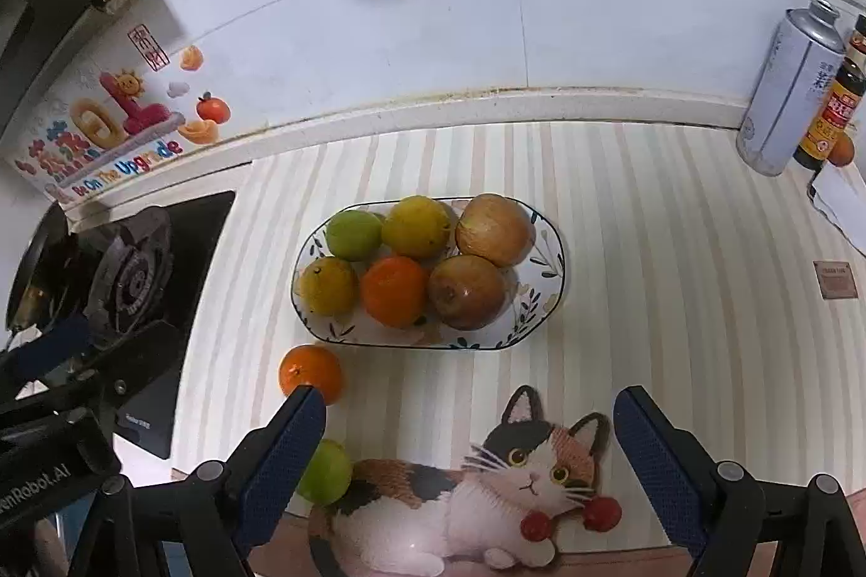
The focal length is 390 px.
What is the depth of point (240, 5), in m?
0.30
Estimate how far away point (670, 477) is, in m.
0.07
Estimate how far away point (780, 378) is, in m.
0.29
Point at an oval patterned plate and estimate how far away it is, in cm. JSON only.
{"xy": [535, 279], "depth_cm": 36.4}
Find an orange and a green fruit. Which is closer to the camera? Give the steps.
Orange: at (392, 288), depth ≈ 33.2 cm
Green fruit: at (353, 231), depth ≈ 37.0 cm
Comparison: 33.2 < 37.0
Closer to the camera: orange
